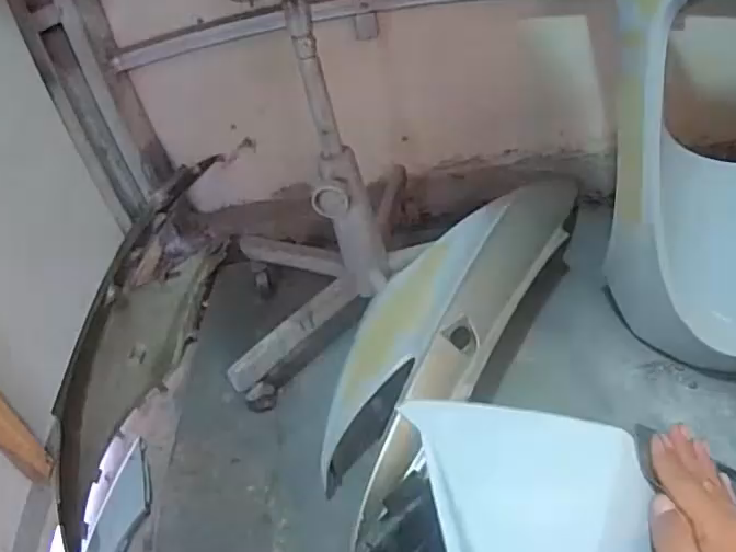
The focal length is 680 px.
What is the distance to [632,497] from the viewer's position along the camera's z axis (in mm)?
329

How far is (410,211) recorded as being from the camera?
1.219 m

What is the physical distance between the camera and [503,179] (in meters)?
1.248

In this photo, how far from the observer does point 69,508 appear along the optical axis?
849 mm

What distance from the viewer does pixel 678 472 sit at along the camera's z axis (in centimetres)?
32.9

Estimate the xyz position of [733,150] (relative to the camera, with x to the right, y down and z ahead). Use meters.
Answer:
(0.679, -0.269, 1.152)

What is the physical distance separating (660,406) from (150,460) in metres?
0.789

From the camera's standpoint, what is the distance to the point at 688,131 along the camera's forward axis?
1133 mm

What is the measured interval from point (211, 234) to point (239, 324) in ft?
0.839

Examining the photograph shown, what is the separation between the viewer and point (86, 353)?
104.3 centimetres

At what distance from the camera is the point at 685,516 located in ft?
0.993

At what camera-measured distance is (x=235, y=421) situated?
102.8cm

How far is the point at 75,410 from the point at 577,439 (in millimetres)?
857

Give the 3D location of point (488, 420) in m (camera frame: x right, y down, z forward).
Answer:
(0.069, 0.083, 0.378)

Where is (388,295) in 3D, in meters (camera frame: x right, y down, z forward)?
(0.029, 0.027, 0.936)
